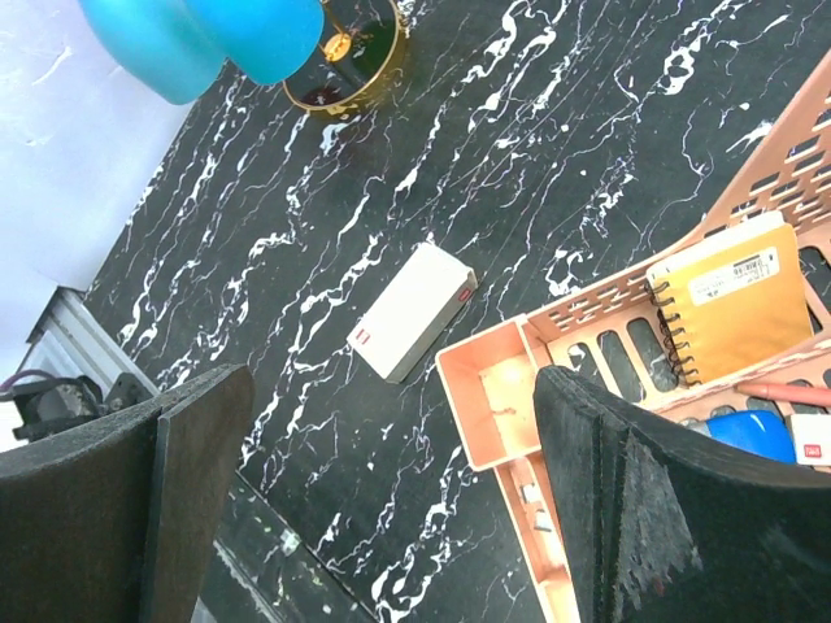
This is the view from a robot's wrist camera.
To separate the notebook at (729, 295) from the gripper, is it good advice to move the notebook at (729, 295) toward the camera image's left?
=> No
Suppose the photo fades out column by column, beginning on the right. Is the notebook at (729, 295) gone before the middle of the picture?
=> Yes
